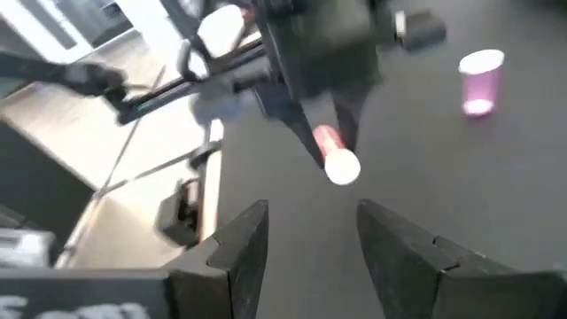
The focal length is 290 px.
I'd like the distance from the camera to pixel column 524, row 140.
26.1 cm.
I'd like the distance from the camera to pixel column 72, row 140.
322.1 cm.
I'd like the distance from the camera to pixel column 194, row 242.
33.4 cm.
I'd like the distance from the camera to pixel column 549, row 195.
22.3 cm.
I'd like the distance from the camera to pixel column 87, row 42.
455.6 cm.
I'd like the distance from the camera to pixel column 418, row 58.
40.9 cm.
